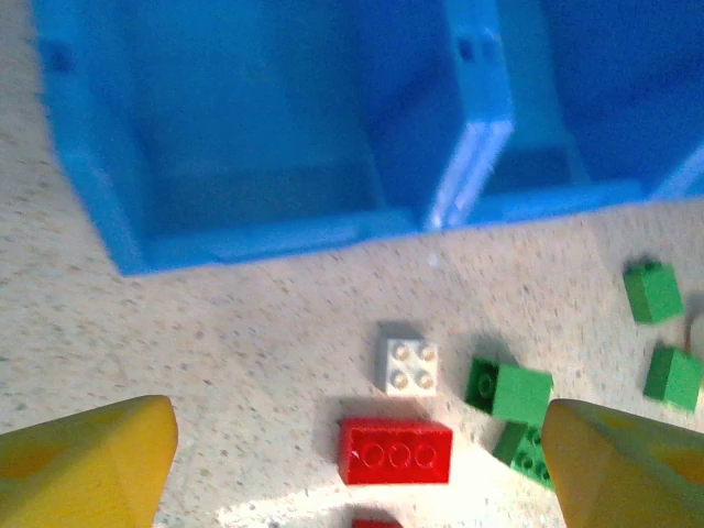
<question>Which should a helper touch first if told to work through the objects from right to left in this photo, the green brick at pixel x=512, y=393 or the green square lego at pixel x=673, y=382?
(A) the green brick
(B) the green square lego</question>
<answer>B</answer>
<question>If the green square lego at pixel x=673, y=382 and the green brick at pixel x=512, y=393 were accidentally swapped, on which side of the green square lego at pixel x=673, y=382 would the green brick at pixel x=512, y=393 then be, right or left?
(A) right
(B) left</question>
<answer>A</answer>
